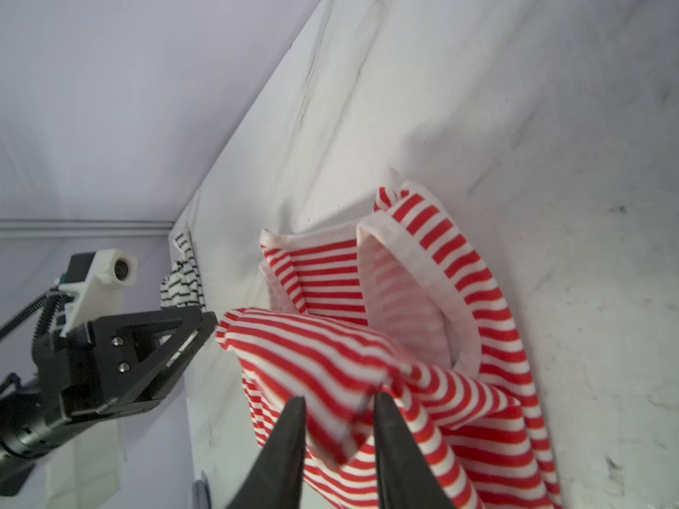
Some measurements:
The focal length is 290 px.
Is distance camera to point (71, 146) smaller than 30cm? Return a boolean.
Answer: false
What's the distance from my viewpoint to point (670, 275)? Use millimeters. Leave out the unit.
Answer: 102
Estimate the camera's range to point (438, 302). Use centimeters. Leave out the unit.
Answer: 14.6
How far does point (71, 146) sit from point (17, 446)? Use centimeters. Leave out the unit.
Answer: 35.2
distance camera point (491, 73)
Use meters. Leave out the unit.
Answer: 0.139
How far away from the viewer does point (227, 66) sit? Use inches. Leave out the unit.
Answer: 12.3
